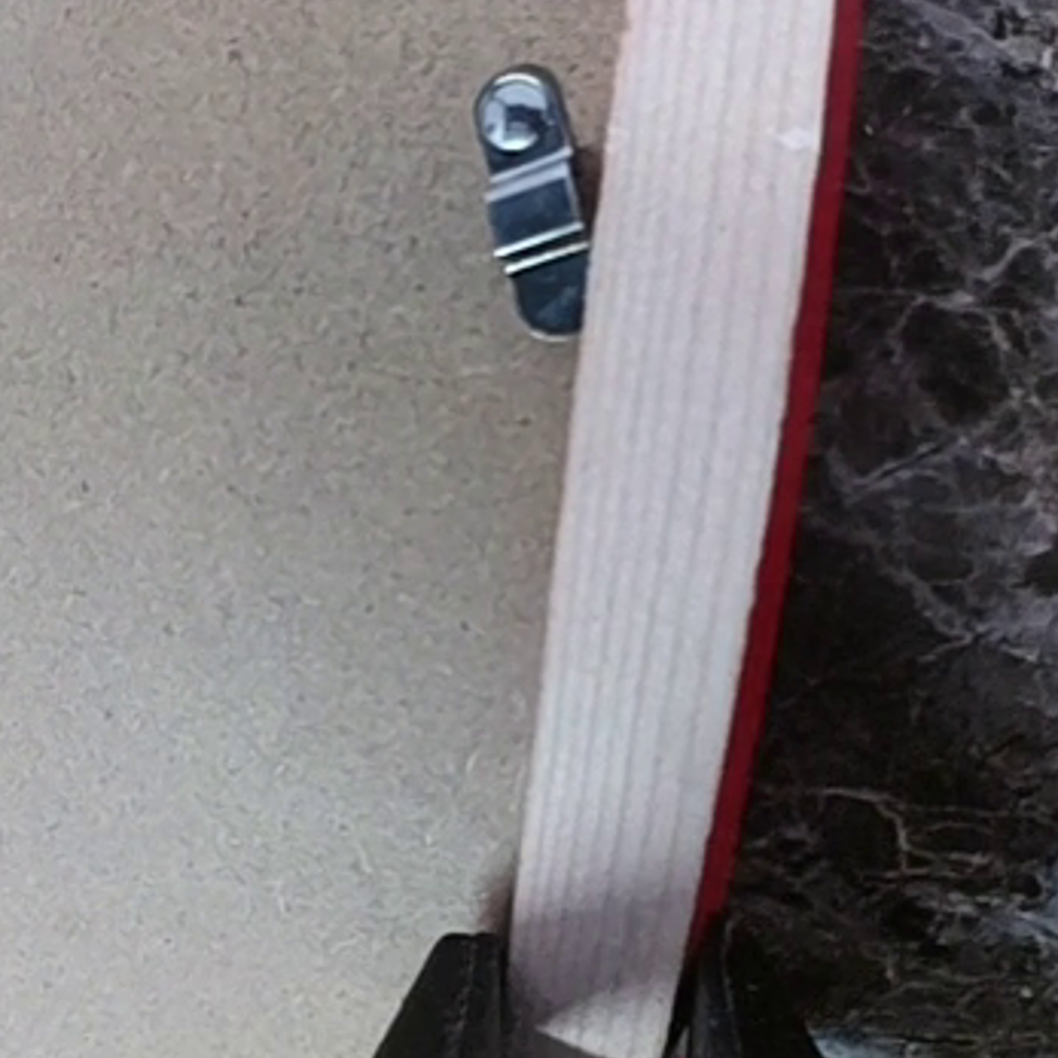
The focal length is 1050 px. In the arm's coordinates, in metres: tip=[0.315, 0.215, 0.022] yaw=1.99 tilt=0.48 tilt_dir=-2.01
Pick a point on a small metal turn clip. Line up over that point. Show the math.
Small metal turn clip: at (541, 233)
Where the gripper would land: (595, 976)
Gap right in the image ≈ -0.004 m
Gap up in the image ≈ 0.071 m
Image right, in the arm's axes = (cos(yaw), sin(yaw)) = (cos(1.99), sin(1.99)) = (-0.407, 0.913)
Image up, in the arm's axes = (-sin(yaw), cos(yaw)) = (-0.913, -0.407)
Move = gap right · image right + gap up · image up = -0.004 · (-0.407, 0.913) + 0.071 · (-0.913, -0.407) = (-0.063, -0.033) m
New position = tip + move = (0.315, 0.215) + (-0.063, -0.033) = (0.252, 0.182) m
Distance to move = √((-0.063)² + (-0.033)²) = 0.071 m
Lined up before moving (within 0.02 m)? 0.071 ≥ 0.02, so no
